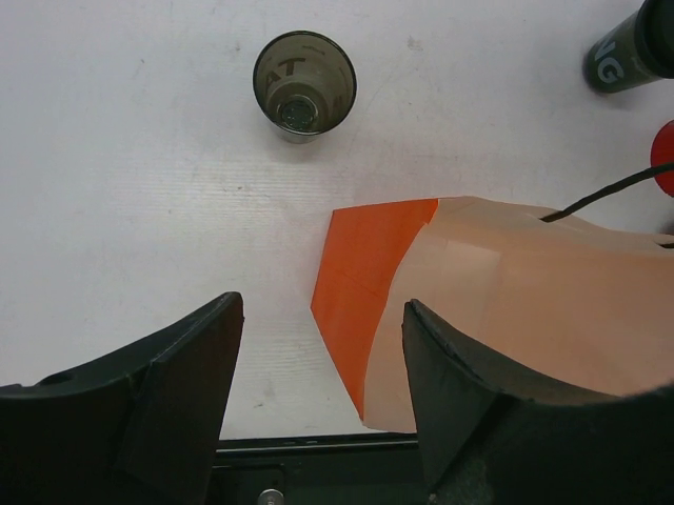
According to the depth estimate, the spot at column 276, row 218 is 44 cm from the camera.
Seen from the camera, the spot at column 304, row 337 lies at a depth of 45 cm.
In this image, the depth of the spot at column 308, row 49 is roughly 37 cm.
